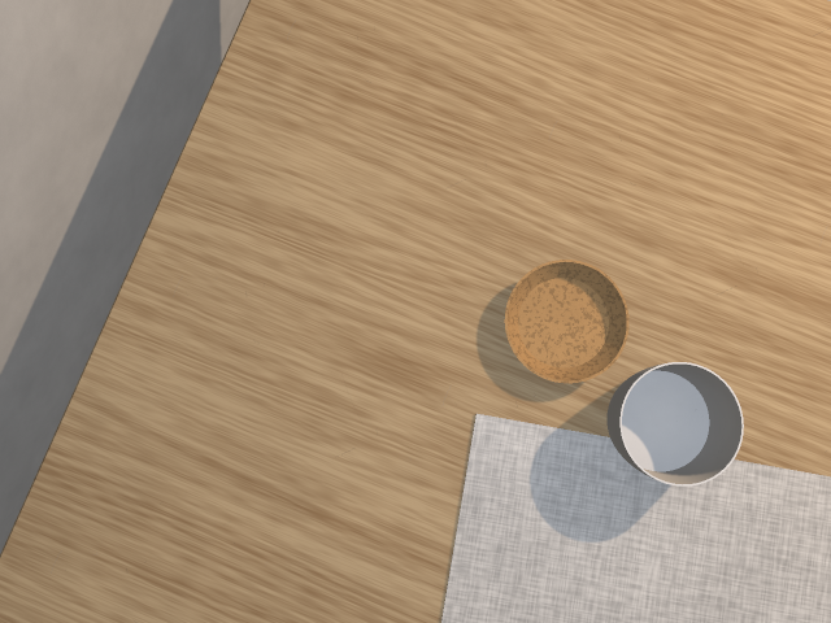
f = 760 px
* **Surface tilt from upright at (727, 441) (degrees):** 2°
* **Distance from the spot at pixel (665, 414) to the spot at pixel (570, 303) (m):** 0.10 meters
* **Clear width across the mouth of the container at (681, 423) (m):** 0.08 meters
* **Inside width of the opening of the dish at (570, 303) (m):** 0.08 meters
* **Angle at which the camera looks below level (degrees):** 84°
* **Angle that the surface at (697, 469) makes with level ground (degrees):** 85°
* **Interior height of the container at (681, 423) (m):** 0.05 meters
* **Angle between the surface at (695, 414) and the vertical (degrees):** 90°
